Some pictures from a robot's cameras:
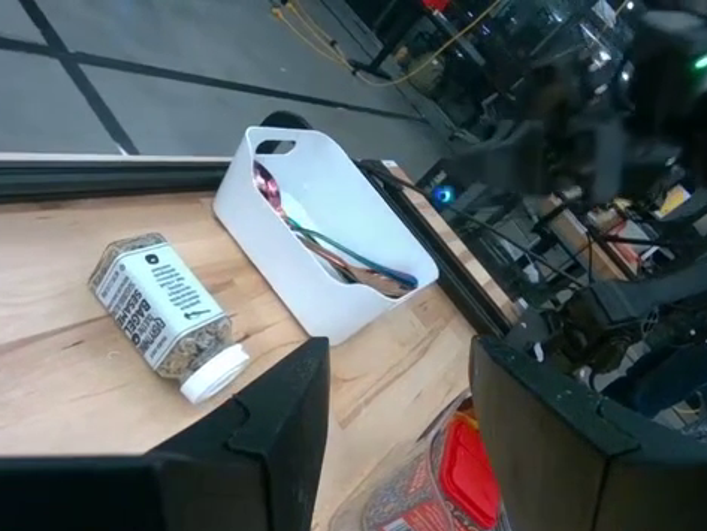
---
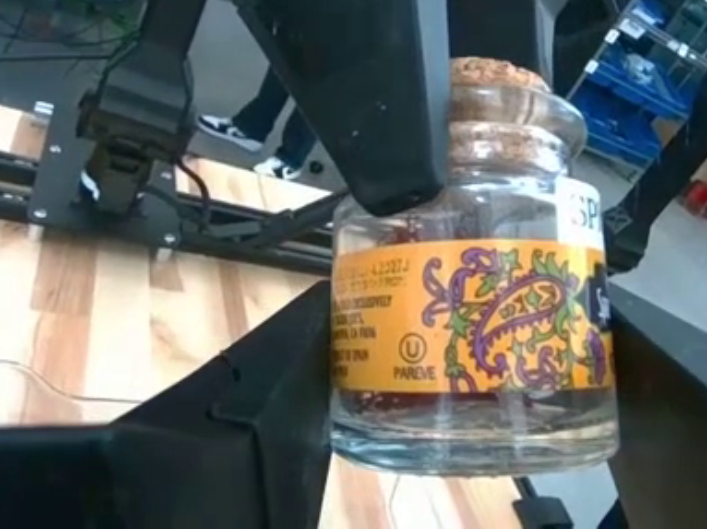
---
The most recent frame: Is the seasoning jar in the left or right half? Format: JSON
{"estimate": "right"}

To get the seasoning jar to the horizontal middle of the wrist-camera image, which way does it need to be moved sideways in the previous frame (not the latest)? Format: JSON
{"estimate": "right"}

